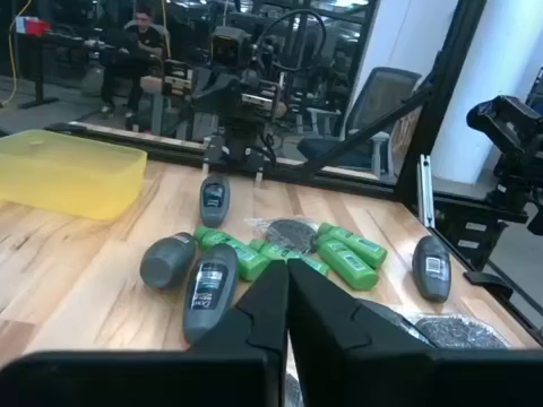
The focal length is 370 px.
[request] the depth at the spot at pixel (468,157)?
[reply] 162 inches
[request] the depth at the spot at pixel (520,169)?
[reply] 31 inches
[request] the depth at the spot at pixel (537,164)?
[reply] 30 inches
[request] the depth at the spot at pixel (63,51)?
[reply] 161 inches
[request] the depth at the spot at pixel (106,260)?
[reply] 15 inches
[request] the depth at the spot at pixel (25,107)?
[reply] 146 inches
